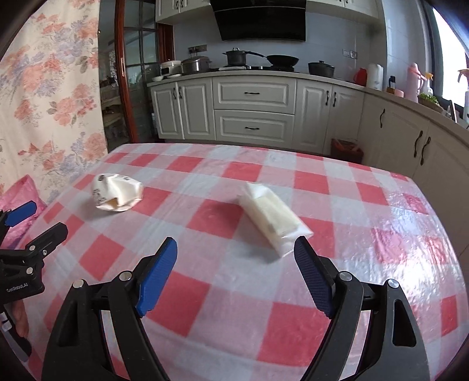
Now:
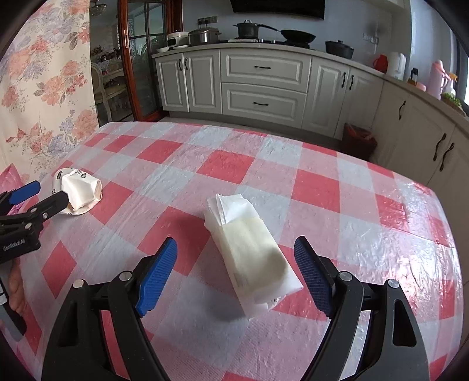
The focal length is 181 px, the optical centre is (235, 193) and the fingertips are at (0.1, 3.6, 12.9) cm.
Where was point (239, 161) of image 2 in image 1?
[252, 167]
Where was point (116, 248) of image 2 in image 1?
[165, 230]
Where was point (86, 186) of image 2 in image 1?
[129, 187]
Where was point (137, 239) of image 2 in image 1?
[185, 222]
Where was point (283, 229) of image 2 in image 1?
[292, 206]
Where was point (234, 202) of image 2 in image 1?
[259, 187]
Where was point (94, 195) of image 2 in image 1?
[136, 195]
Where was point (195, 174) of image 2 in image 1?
[220, 178]
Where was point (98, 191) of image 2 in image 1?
[140, 192]
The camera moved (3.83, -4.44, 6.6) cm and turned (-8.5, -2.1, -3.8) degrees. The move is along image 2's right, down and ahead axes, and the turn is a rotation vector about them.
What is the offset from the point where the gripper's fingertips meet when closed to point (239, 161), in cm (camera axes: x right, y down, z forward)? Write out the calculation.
In image 1: (252, 167)
Lens distortion: small
Corrected for the turn = (252, 167) rotated by (8.5, 2.1, 3.8) degrees = (262, 140)
Disparity in x = 262 - 239 = 23 px
Pixels from centre = 262 - 235 = 27 px
Depth = (focal length * move right - pixels from centre * move ahead) / disparity = (181 * 3.83 - 27 * 6.6) / 23 = (693.23 - 178.2) / 23 = 515.03 / 23 = 22.4 cm
Right of the camera = (x - centre x) * depth / focal length = (239 - 235) * 22.4 / 181 = 0.5 cm
Down from the camera = (y - centre y) * depth / focal length = (161 - 193) * 22.4 / 181 = -4.0 cm
Offset = (right, down, depth) - fingertips = (0.5, -4.0, 22.4) - (0.1, 3.6, 12.9) = (0.4, -7.6, 9.5) cm
Between the fingers? no
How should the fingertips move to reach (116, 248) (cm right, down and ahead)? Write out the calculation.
In image 1: (165, 230)
Lens distortion: too large to triangulate
Depth ~ 14.1 cm
Right of the camera ~ -11.5 cm
Down from the camera ~ 5.3 cm
Offset = (right, down, depth) - fingertips = (-11.5, 5.3, 14.1) - (0.1, 3.6, 12.9) = (-11.6, 1.7, 1.2) cm
Between the fingers? no
